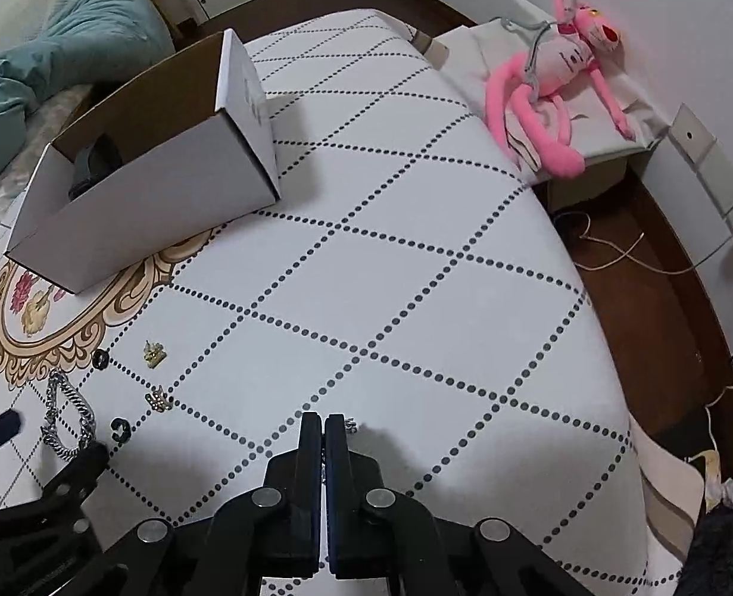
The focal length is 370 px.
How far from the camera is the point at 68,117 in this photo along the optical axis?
0.541 m

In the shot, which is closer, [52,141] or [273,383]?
[273,383]

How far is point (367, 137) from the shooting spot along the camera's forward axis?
0.211 m

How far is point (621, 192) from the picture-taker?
63.9 centimetres

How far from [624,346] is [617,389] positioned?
0.540m

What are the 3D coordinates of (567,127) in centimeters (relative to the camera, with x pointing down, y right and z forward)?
(-28.3, 33.5, 49.1)

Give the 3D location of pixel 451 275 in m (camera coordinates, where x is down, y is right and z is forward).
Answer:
(-0.010, 0.039, 0.165)

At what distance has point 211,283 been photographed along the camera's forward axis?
188 mm

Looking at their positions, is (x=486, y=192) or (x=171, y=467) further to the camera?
(x=486, y=192)

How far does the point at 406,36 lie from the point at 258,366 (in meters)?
0.402

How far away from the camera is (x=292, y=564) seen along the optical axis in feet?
0.196

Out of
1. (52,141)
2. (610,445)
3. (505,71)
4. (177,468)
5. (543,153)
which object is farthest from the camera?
(505,71)

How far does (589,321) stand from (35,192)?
0.354 metres

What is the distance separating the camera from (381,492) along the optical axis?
0.077m

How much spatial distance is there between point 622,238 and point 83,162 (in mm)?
828

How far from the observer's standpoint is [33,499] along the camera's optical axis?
0.150 meters

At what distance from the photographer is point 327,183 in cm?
20.0

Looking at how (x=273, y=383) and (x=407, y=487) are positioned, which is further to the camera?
(x=273, y=383)

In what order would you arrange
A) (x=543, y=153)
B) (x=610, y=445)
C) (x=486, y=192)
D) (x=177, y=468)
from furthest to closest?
(x=543, y=153) > (x=486, y=192) > (x=177, y=468) > (x=610, y=445)

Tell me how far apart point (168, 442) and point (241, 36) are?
1.743 m

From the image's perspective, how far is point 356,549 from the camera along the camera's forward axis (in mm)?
63

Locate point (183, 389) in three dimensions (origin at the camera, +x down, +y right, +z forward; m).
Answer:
(0.046, -0.092, 0.165)

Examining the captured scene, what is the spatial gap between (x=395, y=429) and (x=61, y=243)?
0.217 metres
